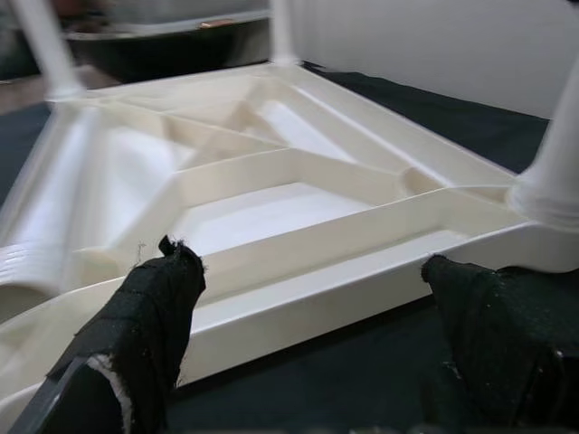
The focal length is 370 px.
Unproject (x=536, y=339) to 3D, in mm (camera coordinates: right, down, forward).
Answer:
(41, 21, 62)

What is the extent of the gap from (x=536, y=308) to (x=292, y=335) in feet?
0.394

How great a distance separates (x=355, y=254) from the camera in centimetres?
21.4

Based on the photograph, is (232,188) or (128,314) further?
(232,188)

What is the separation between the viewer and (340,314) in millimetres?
177

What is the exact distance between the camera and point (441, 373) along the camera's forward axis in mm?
94

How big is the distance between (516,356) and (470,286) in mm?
19

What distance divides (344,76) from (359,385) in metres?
0.541

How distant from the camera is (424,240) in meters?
0.218

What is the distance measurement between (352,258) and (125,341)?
0.538 feet

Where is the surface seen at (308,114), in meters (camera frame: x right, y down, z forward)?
(0.017, -0.111, 0.405)

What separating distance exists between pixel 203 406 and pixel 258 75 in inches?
17.79

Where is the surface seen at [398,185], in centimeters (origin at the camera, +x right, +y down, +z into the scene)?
(7.1, -2.0, 25.0)

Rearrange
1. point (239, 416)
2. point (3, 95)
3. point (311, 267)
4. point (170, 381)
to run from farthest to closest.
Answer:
point (3, 95)
point (311, 267)
point (239, 416)
point (170, 381)

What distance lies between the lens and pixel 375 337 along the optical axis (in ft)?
0.602

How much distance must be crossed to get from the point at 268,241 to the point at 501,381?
13.4 centimetres

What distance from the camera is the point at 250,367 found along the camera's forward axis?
0.571 ft

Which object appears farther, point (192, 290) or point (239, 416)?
point (239, 416)

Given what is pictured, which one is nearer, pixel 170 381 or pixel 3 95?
pixel 170 381

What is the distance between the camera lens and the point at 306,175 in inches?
11.50

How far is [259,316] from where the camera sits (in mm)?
157

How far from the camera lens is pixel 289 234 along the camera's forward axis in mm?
194

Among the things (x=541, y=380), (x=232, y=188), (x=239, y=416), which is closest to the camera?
(x=541, y=380)
